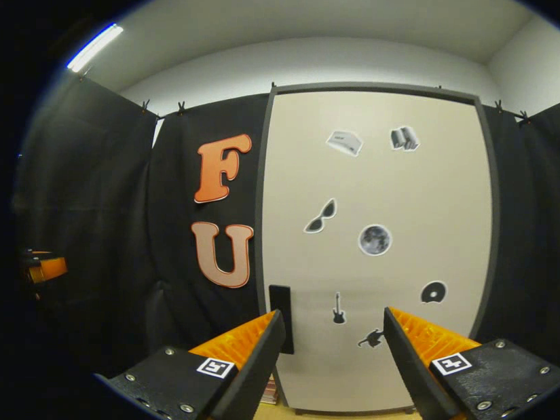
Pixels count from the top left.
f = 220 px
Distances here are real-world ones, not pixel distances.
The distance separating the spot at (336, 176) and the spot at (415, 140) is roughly 12.1 centimetres.
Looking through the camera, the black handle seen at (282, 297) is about 27.4 centimetres away.
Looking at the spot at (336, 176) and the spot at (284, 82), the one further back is the spot at (284, 82).
